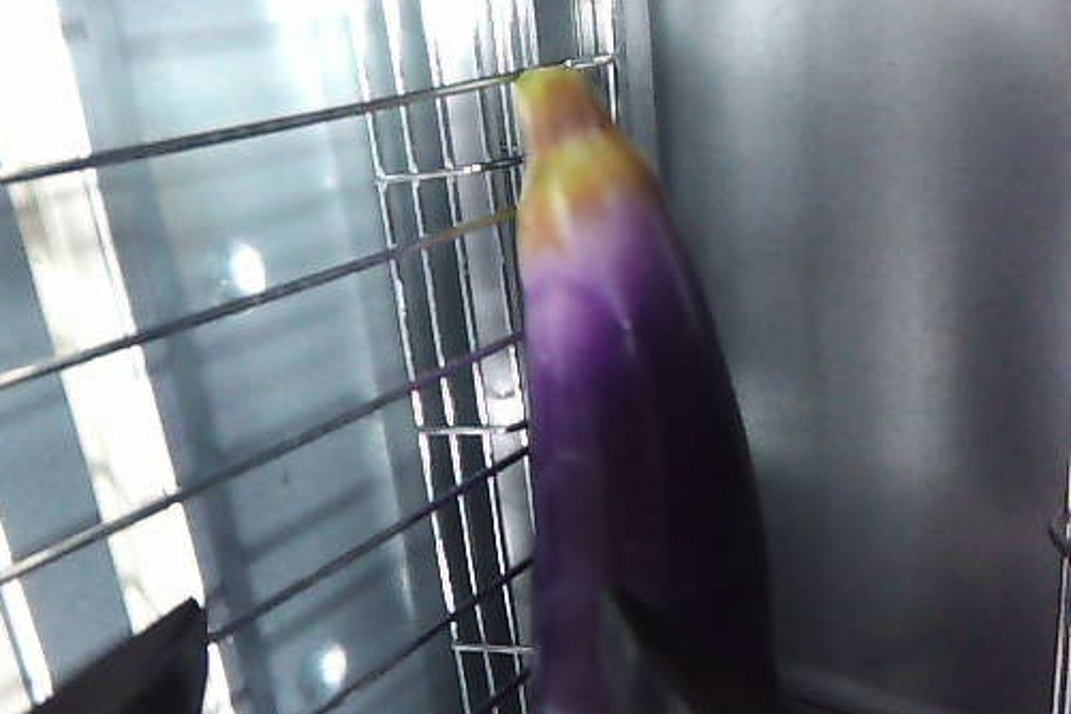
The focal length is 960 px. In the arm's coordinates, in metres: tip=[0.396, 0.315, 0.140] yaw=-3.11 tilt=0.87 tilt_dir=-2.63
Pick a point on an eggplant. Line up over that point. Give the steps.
Eggplant: pixel (635, 526)
Spot straight below the gripper: (23, 532)
Error right in the picture ≈ 0.016 m
Error up in the picture ≈ 0.012 m
Picture right, in the arm's axes = (cos(yaw), sin(yaw)) = (cos(-3.11), sin(-3.11)) = (-1.000, -0.032)
Picture up, in the arm's axes = (-sin(yaw), cos(yaw)) = (0.032, -1.000)
Move = error right · picture right + error up · picture up = 0.016 · (-1.000, -0.032) + 0.012 · (0.032, -1.000) = (-0.016, -0.013) m
Target = tip + move = (0.396, 0.315) + (-0.016, -0.013) = (0.380, 0.302) m
Length of the move = √((-0.016)² + (-0.013)²) = 0.021 m
Lined up before moving (within 0.02 m)? 0.021 ≥ 0.02, so no
